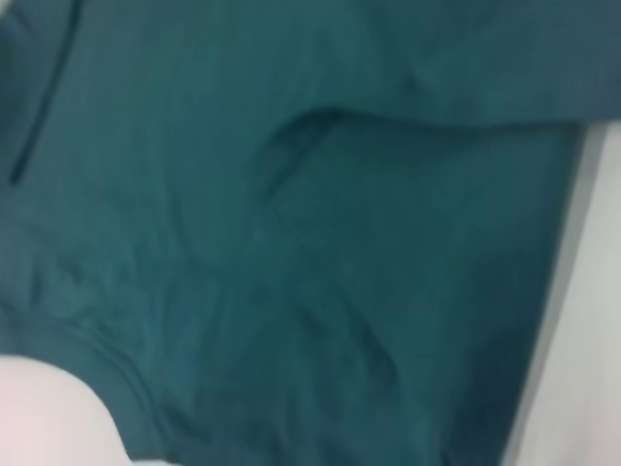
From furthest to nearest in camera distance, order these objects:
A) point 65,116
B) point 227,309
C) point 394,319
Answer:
point 65,116, point 227,309, point 394,319

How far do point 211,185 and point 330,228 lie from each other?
3.39 inches

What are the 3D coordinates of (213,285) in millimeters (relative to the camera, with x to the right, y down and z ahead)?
(-53, 26, 304)

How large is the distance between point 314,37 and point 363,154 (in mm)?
81

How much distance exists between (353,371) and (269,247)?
0.254ft

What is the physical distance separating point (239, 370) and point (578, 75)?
7.71 inches

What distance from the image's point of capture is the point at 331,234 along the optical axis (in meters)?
0.28

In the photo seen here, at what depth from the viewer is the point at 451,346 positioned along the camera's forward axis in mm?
232

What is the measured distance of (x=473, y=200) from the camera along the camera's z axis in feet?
0.80

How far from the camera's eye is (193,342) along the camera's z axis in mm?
302

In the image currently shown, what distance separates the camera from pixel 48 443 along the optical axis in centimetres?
34.2

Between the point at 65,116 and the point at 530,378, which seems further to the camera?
the point at 65,116

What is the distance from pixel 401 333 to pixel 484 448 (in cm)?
5.3

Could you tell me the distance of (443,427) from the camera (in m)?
0.23

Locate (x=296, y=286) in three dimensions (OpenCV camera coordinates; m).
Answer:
(-0.010, 0.024, 0.277)

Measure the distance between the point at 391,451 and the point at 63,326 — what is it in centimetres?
22.4

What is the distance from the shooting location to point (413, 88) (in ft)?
0.89

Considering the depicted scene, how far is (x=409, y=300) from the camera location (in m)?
0.25

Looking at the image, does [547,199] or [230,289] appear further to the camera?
[230,289]

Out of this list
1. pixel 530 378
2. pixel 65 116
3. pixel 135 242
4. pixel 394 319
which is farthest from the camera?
pixel 65 116

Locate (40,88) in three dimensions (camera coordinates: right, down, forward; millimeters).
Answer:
(-207, -110, 445)

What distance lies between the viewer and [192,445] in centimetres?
28.6

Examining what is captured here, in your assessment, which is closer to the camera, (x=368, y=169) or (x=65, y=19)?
(x=368, y=169)
